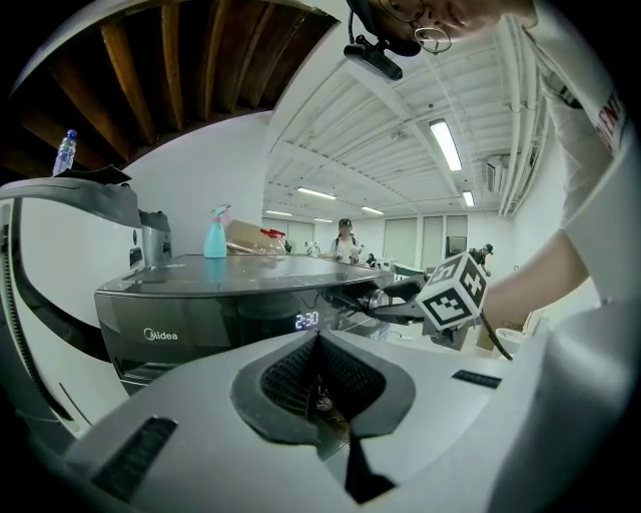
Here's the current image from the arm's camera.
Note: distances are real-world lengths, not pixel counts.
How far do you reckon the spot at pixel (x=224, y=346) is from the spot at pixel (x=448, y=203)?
About 5.426 m.

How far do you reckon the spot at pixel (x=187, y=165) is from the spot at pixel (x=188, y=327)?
About 1.689 m.

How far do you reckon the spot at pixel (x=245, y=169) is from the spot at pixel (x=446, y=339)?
About 1.985 m.

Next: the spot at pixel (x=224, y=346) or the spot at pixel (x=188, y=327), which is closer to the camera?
The spot at pixel (x=188, y=327).

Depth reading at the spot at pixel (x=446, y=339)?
About 0.184 m.

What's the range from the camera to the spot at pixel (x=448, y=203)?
About 3.504 m.

